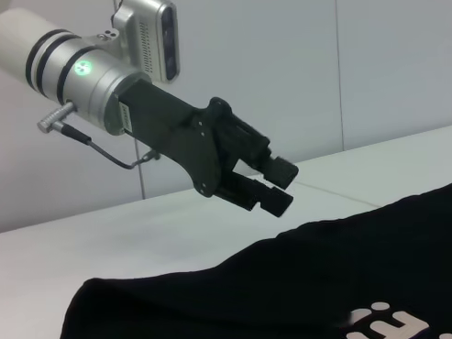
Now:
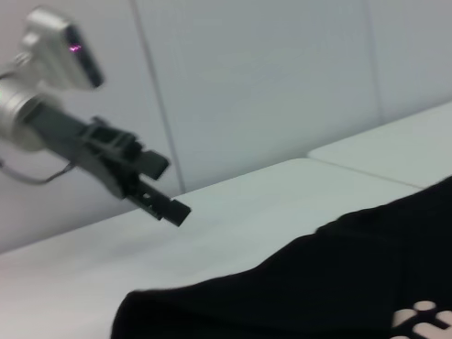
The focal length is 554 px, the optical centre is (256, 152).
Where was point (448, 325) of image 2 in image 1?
[403, 324]
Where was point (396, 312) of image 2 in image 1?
[353, 311]
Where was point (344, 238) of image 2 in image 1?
[304, 244]
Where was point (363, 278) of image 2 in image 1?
[322, 280]
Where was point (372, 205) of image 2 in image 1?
[331, 218]
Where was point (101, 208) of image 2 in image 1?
[57, 207]
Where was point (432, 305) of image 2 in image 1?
[386, 306]
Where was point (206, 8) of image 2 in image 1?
[183, 18]
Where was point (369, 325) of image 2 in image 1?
[326, 321]
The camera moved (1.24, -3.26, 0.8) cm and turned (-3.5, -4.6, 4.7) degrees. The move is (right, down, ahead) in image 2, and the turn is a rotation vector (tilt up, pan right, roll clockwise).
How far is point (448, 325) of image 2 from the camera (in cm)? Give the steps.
Match in image 1: (403, 324)
Lens distortion: small
With the camera's turn undone = (403, 324) rotated by (3.5, 4.6, -4.7) degrees = (461, 277)
Disparity in y = 277 - 325 = -48 px
Pixels from centre = 277 - 152 = 125 px
Depth = (focal length * move down - pixels from centre * move ahead) / disparity = (554 * (-3.26) - 125 * 0.8) / (-48) = (-1806.04 - 100) / (-48) = -1906.04 / (-48) = 39.7 cm
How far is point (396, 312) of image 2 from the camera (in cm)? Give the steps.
Match in image 1: (353, 311)
Lens distortion: small
With the camera's turn undone = (353, 311) rotated by (3.5, 4.6, -4.7) degrees = (409, 267)
Disparity in y = 267 - 312 = -45 px
Pixels from centre = 267 - 152 = 115 px
Depth = (focal length * move down - pixels from centre * move ahead) / disparity = (554 * (-3.26) - 115 * 0.8) / (-45) = (-1806.04 - 92) / (-45) = -1898.04 / (-45) = 42.2 cm
